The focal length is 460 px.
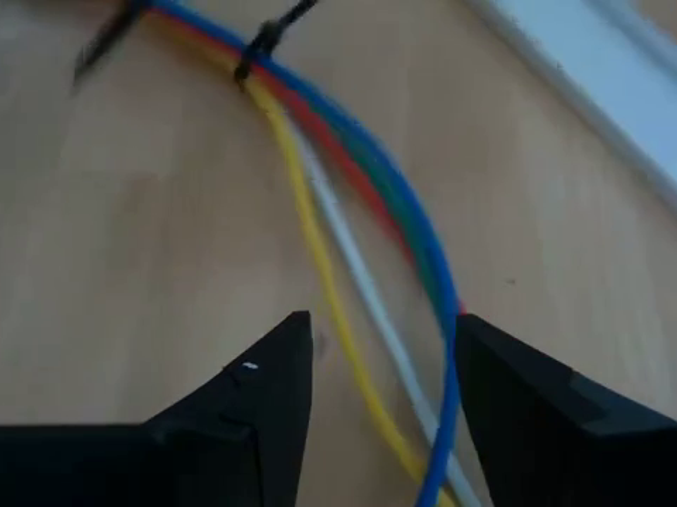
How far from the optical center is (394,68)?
7.57 inches

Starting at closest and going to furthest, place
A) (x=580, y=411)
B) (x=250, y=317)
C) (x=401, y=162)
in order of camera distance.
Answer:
(x=580, y=411) < (x=250, y=317) < (x=401, y=162)

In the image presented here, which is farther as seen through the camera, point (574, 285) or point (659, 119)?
point (659, 119)

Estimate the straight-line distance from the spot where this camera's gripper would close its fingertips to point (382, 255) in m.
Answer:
0.053

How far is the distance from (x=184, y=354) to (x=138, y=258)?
0.038 meters

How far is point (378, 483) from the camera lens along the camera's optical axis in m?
0.130

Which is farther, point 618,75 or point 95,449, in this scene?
point 618,75

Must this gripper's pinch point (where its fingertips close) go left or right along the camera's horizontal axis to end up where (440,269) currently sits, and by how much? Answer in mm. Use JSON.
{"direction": "right", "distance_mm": 24}

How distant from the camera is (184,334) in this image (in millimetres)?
145

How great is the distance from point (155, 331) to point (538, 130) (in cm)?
16.3

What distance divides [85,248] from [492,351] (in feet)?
0.453

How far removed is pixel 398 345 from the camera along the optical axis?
0.146 m

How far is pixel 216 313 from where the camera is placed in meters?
0.149

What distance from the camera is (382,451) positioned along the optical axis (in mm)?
134

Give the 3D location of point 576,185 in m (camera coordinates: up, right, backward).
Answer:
(0.026, 0.091, -0.174)

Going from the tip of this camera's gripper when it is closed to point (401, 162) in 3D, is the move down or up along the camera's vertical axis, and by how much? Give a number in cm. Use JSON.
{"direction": "up", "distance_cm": 5.4}

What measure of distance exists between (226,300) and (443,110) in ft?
0.374

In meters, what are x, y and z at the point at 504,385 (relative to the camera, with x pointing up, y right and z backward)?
(-0.022, 0.028, -0.076)

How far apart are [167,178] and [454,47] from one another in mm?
134

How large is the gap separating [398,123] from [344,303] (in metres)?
0.078

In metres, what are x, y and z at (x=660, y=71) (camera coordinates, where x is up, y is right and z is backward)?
(0.080, 0.141, -0.197)

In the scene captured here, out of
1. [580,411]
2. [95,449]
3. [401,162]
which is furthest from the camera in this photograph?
[401,162]

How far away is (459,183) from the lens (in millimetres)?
172

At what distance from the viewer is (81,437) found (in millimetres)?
35

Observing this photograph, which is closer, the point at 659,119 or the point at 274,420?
the point at 274,420

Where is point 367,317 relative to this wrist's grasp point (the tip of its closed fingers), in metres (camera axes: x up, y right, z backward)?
(-0.002, -0.001, -0.041)

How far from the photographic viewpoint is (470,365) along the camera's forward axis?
0.296 feet
